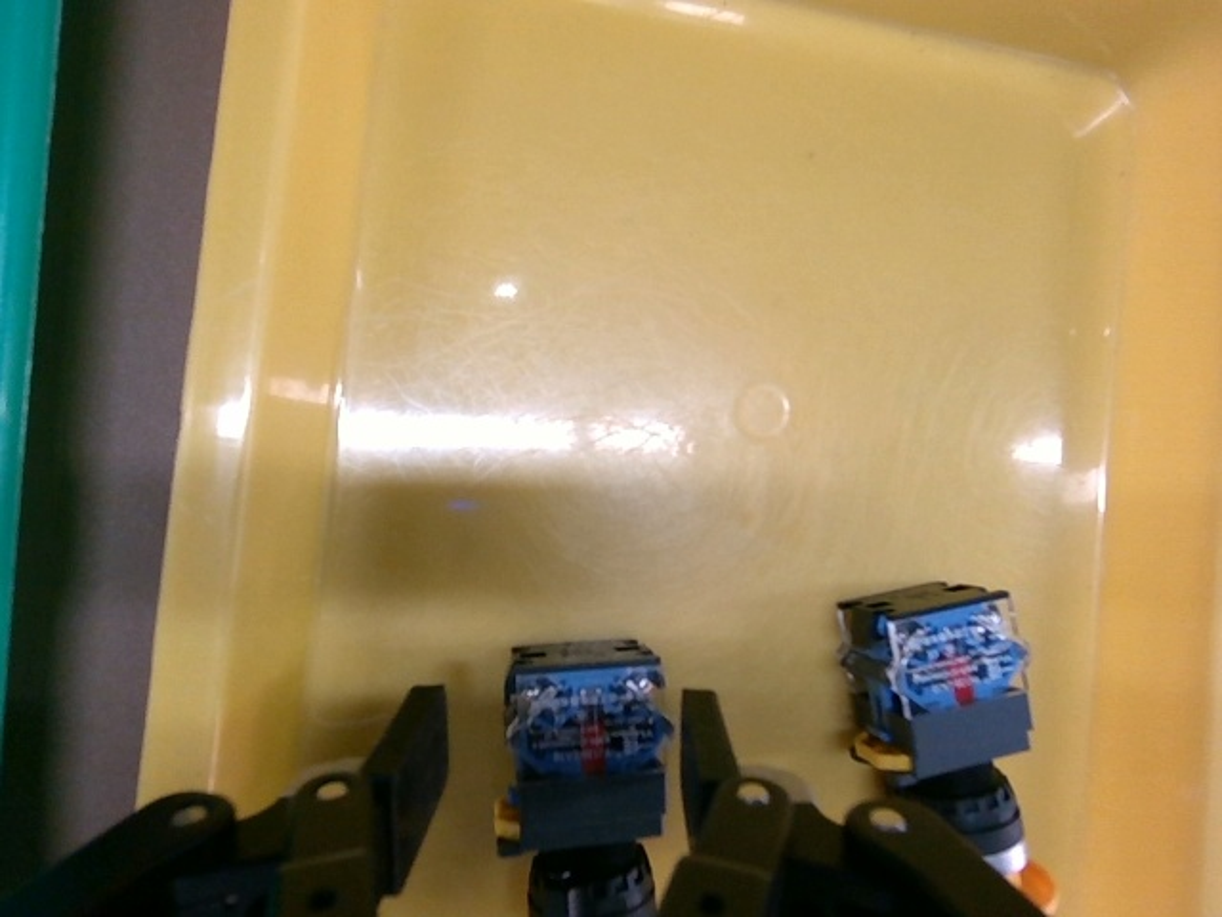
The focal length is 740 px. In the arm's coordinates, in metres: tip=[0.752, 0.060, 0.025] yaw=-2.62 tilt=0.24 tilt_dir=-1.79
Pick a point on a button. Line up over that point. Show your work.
Button: pixel (587, 738)
Spot straight below the gripper: (567, 730)
Gap right in the picture ~ 0.004 m
Gap up in the picture ~ -0.002 m
Picture right, in the arm's axes = (cos(yaw), sin(yaw)) = (cos(-2.62), sin(-2.62)) = (-0.867, -0.498)
Picture up, in the arm's axes = (-sin(yaw), cos(yaw)) = (0.498, -0.867)
Move = gap right * picture right + gap up * picture up = 0.004 * (-0.867, -0.498) + (-0.002) * (0.498, -0.867) = (-0.004, 0.000) m
New position = tip + move = (0.752, 0.060) + (-0.004, 0.000) = (0.748, 0.060) m
Distance to move = sqrt((-0.004)**2 + 0.000**2) = 0.004 m
Already lined up (within 0.02 m)? 0.004 < 0.02, so yes
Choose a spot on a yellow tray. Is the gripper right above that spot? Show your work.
Yellow tray: pixel (669, 289)
Spot straight below the gripper: (567, 730)
Gap right in the picture ~ 0.030 m
Gap up in the picture ~ 0.106 m
Picture right, in the arm's axes = (cos(yaw), sin(yaw)) = (cos(-2.62), sin(-2.62)) = (-0.867, -0.498)
Picture up, in the arm's axes = (-sin(yaw), cos(yaw)) = (0.498, -0.867)
Move = gap right * picture right + gap up * picture up = 0.030 * (-0.867, -0.498) + 0.106 * (0.498, -0.867) = (0.027, -0.107) m
New position = tip + move = (0.752, 0.060) + (0.027, -0.107) = (0.779, -0.047) m
Distance to move = sqrt(0.027**2 + (-0.107)**2) = 0.110 m
Lined up (within 0.02 m)? 0.110 >= 0.02, so no
